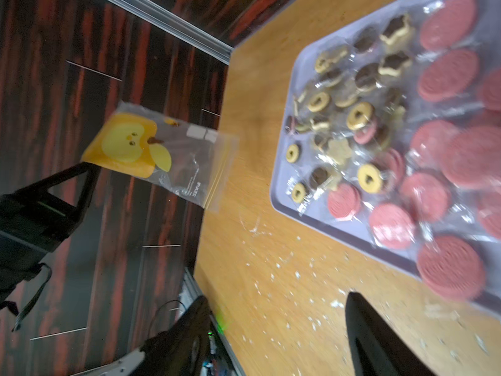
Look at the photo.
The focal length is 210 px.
Prompt: To aim at the ziploc bag at (147, 145), where should the TCP go, across and up or down? Report lengths in cm.
Response: left: 18.3 / up: 0.2

Prompt: How far in front of the end effector tip, along its axis, is the ziploc bag at (147, 145)? Report lengths in cm.
Response: 23.1

